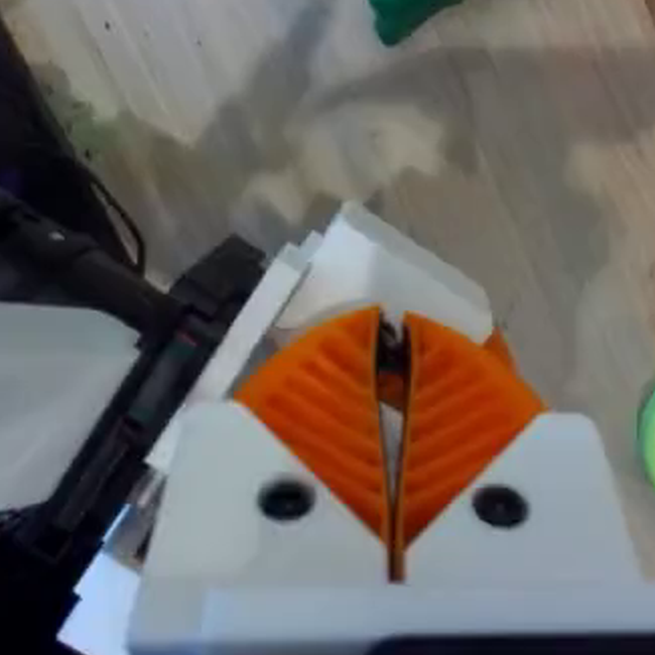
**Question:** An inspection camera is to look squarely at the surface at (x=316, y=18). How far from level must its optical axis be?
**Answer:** 90 deg

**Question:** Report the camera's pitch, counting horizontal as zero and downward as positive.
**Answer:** 70 deg

